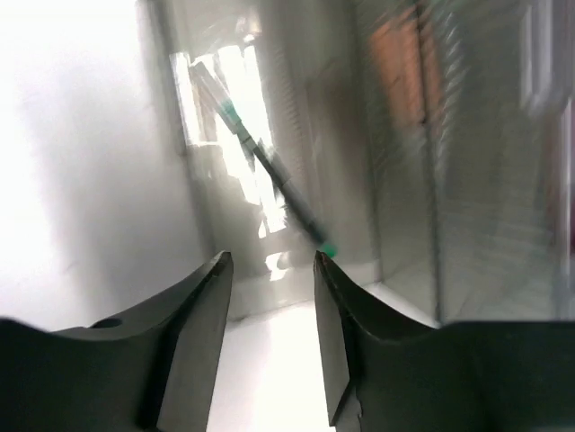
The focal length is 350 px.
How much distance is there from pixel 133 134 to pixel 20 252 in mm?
92

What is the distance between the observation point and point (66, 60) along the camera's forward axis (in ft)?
0.618

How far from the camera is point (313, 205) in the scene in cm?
23.7

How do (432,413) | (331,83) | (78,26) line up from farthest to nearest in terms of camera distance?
(331,83), (78,26), (432,413)

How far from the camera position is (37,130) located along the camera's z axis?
0.190 meters

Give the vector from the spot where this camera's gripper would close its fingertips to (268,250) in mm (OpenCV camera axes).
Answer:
(-7, 3, 84)

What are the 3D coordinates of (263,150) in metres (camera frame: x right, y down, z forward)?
(-0.015, -0.045, 0.223)

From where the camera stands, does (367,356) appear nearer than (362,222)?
Yes

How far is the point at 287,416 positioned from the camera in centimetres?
25.6

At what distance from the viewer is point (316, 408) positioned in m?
0.262

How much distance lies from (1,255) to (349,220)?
209 millimetres

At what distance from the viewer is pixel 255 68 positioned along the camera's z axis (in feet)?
0.703

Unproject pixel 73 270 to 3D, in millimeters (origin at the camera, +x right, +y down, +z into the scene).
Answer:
(-126, 29, 205)

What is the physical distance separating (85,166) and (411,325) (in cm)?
19.5

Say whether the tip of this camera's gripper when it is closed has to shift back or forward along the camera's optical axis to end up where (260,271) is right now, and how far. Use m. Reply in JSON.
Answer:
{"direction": "forward", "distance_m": 0.085}

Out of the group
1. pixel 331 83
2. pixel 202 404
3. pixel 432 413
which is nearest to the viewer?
pixel 432 413

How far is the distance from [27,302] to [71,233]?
0.047 m

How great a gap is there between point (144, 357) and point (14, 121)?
195 millimetres

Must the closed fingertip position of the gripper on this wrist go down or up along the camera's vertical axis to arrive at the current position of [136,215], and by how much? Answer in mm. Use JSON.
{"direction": "up", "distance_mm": 20}

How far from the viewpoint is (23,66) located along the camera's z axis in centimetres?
18.4

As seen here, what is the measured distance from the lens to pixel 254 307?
237mm

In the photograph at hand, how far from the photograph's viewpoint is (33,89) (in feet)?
0.613

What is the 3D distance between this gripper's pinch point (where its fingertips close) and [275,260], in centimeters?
8.7

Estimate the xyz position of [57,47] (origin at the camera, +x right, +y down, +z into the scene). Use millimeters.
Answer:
(-123, -93, 187)

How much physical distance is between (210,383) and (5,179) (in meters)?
0.171

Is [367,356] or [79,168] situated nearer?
[367,356]

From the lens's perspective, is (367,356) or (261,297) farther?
(261,297)
